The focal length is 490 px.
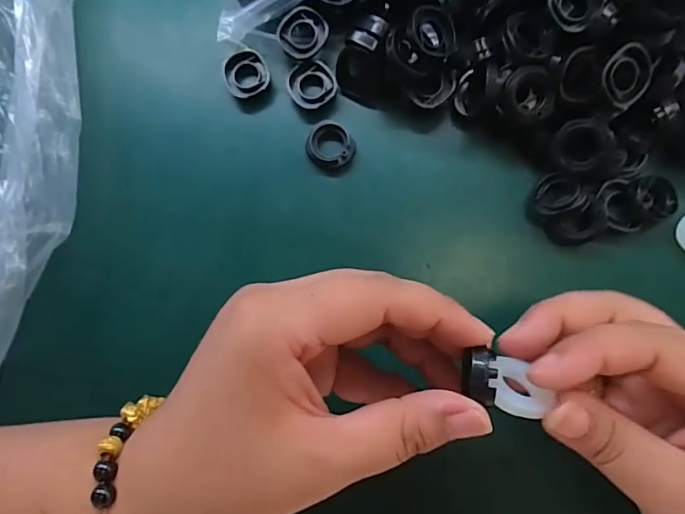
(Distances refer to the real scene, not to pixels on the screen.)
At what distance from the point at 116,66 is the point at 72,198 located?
0.08m

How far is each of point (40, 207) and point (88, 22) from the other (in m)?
0.11

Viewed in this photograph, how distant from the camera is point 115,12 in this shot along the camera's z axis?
0.29 metres

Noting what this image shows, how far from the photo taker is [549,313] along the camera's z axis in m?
0.19

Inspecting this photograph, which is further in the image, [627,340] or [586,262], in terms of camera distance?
[586,262]

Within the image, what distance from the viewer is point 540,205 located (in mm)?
250

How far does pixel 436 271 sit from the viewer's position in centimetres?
26.0

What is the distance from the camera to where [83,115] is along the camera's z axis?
26.4 centimetres

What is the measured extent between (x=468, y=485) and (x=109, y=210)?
0.25 meters

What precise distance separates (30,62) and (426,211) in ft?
0.72

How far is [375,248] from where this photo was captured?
262 millimetres

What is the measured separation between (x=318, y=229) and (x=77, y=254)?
131 mm

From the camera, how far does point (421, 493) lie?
0.898 ft

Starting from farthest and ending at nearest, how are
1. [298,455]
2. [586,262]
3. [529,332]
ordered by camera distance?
[586,262], [529,332], [298,455]

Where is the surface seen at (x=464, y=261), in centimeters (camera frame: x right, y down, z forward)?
(6.5, 0.2, 26.0)

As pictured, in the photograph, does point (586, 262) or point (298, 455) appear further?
point (586, 262)

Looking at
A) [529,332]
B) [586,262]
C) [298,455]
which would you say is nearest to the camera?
[298,455]

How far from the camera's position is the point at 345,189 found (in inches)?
10.47

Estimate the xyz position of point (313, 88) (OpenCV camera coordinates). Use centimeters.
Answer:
(-1.6, -9.2, 26.7)

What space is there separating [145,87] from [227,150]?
2.32 inches

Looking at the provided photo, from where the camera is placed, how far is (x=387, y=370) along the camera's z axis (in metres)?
0.20

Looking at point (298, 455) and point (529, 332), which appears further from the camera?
point (529, 332)

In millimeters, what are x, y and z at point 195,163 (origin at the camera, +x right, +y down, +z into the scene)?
(-82, -53, 273)
